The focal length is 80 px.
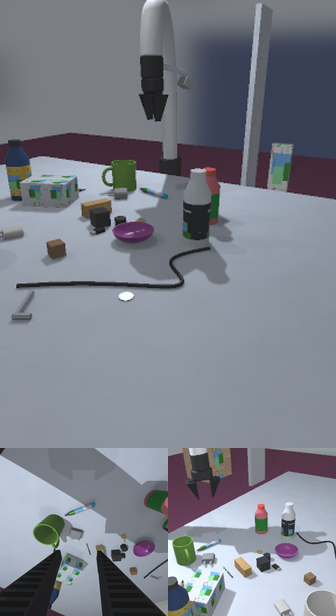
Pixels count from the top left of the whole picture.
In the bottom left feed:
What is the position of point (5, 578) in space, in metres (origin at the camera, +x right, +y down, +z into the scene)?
(-0.449, 0.263, 0.503)

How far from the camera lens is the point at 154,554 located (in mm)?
384

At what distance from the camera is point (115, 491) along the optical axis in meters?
0.257

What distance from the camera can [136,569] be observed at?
41.6 cm

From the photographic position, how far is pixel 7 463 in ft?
0.770

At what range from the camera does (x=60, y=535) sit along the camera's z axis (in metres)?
0.346

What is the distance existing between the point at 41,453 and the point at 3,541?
1.193ft

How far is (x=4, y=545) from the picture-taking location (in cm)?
38.1

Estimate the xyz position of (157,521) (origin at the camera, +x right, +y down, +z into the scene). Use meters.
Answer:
(0.270, -0.041, 0.300)

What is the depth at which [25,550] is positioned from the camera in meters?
0.391

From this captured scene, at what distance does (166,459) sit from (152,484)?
60 millimetres

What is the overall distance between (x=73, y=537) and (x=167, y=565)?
1.667 feet

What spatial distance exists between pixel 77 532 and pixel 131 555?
0.285 m

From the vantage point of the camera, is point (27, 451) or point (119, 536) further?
point (119, 536)

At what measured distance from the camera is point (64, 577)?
1.255ft

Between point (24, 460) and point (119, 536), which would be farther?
point (119, 536)
